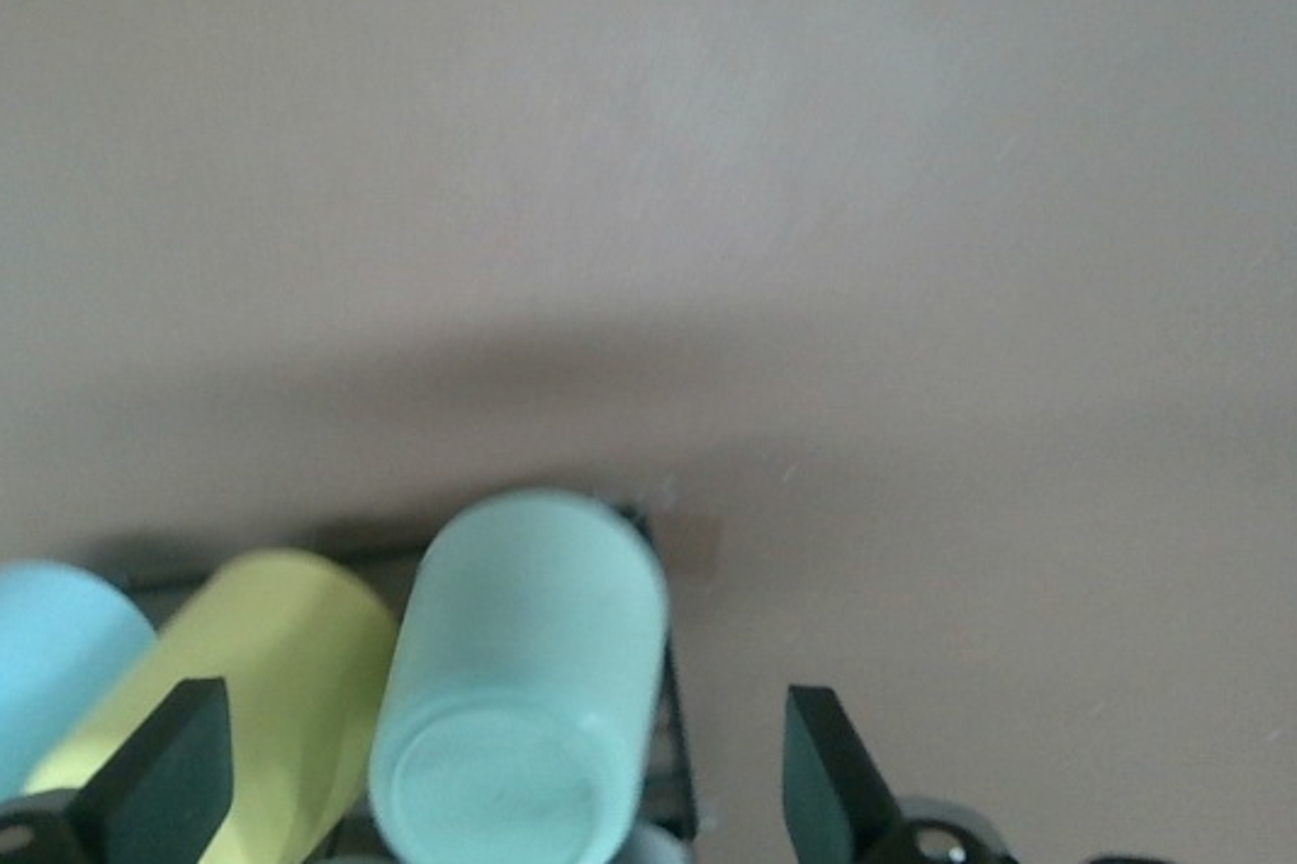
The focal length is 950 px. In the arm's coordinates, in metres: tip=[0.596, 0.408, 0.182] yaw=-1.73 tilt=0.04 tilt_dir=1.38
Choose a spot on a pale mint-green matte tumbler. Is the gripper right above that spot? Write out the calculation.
Pale mint-green matte tumbler: at (519, 692)
Where the gripper would land: (542, 582)
Offset right in the image: about -0.002 m
Offset up in the image: about -0.013 m
Image right, in the arm's axes = (cos(yaw), sin(yaw)) = (cos(-1.73), sin(-1.73)) = (-0.159, -0.987)
Image up, in the arm's axes = (-sin(yaw), cos(yaw)) = (0.987, -0.159)
Move = offset right * image right + offset up * image up = -0.002 * (-0.159, -0.987) + (-0.013) * (0.987, -0.159) = (-0.013, 0.004) m
Target = tip + move = (0.596, 0.408) + (-0.013, 0.004) = (0.583, 0.412) m
Length of the move = sqrt((-0.013)^2 + 0.004^2) = 0.014 m
Lined up (within 0.02 m)? 0.014 < 0.02, so yes
